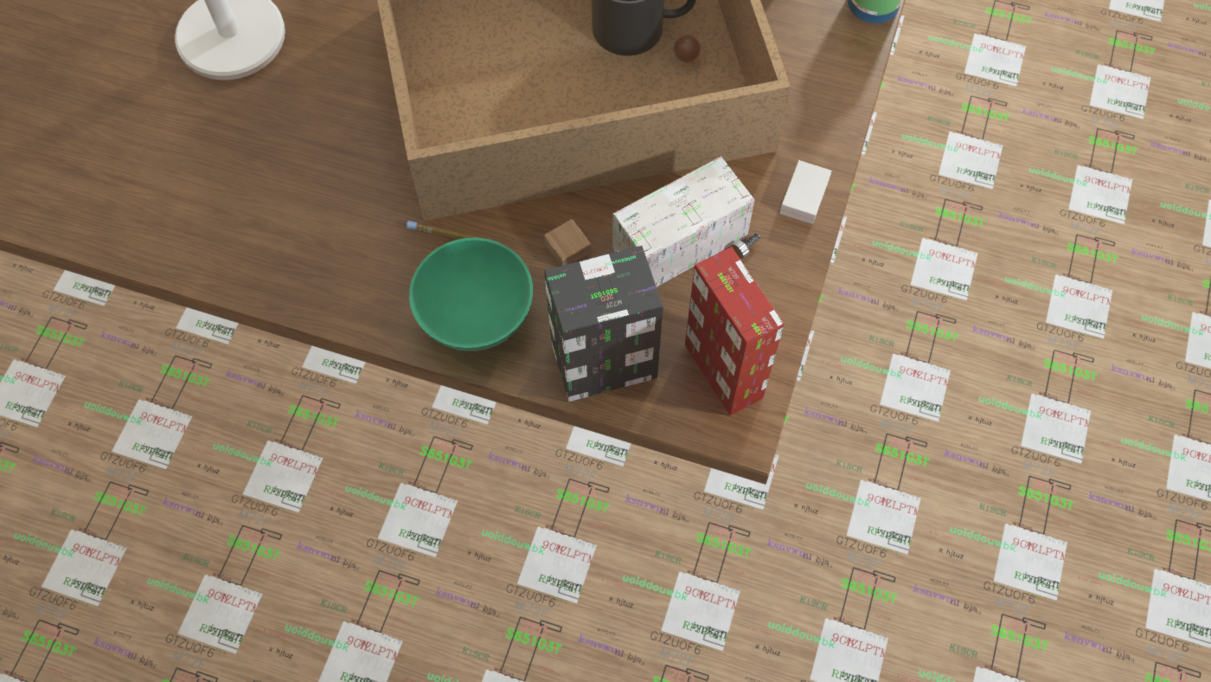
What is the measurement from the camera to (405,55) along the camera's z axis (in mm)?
1469

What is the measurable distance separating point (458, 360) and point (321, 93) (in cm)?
37.8

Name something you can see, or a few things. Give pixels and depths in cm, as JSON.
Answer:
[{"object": "box", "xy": [686, 220], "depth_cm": 128.8}]

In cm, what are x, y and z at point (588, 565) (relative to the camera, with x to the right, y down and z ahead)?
(-2.7, 36.4, 204.9)

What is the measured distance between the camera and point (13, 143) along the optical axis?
56.10 inches

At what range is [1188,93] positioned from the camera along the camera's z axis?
243.2 cm

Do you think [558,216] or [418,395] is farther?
[418,395]

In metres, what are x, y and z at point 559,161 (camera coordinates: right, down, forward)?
(-0.049, -0.189, 1.335)

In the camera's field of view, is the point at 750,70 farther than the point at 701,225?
Yes

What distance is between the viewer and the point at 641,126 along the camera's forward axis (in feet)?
4.302

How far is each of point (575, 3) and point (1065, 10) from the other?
4.642 feet

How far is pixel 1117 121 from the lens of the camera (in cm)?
240.5

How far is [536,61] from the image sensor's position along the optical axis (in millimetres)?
1465

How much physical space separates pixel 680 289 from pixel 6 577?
52.57 inches

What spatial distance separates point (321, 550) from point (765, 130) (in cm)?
109.8

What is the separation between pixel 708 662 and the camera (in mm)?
1983

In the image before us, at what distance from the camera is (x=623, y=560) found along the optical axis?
2.052 m

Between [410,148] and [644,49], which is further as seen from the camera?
[644,49]
